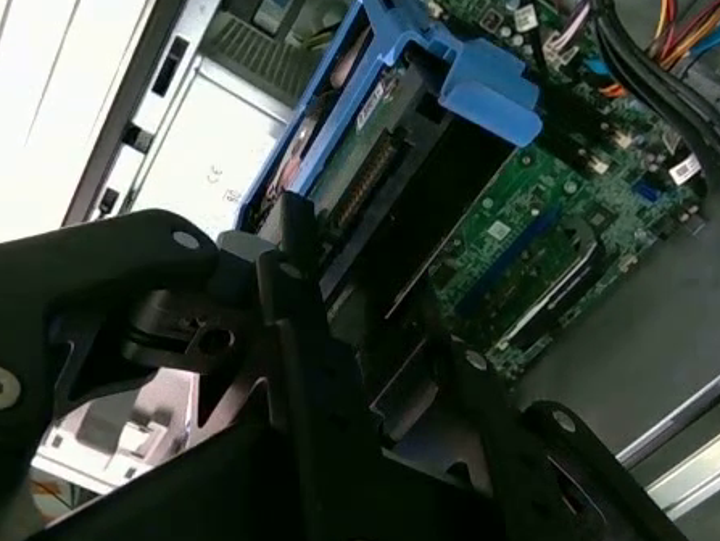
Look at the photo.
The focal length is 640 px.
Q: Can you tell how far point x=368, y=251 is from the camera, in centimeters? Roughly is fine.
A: 14 centimetres.
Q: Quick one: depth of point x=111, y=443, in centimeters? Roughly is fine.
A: 42 centimetres.
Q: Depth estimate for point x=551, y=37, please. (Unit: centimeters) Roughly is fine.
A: 39 centimetres.
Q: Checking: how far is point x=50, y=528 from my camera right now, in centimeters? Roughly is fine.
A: 6 centimetres.
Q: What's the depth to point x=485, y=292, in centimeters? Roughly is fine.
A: 48 centimetres.
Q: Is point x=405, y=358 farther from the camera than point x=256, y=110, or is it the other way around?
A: Point x=256, y=110.
